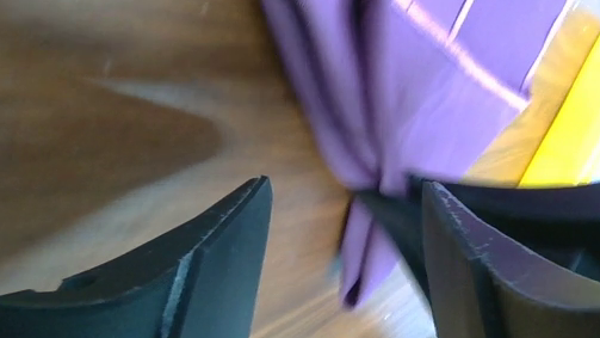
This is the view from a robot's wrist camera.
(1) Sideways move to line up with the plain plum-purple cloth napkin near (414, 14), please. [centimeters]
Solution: Right: 2.9 cm
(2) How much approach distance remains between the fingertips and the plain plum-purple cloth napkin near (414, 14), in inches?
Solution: 3.6 in
